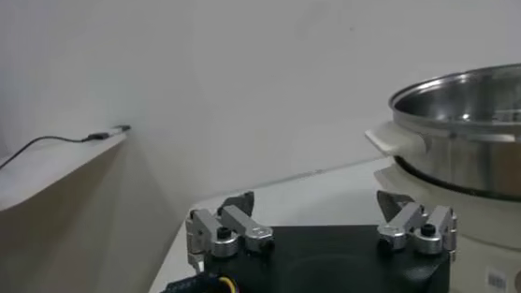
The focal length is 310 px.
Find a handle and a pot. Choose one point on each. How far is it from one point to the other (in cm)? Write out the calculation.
Handle: pixel (392, 139), depth ≈ 34.4 cm
Pot: pixel (489, 133), depth ≈ 26.5 cm
Difference across the image ≈ 6.2 cm
Depth difference = 34.4 − 26.5 = 7.9 cm
Distance = √(difference across the image² + depth difference²) = √(6.2² + 7.9²) = 10.0 cm
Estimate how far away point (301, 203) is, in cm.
64.5
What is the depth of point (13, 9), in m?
0.61
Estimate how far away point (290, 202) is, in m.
0.66
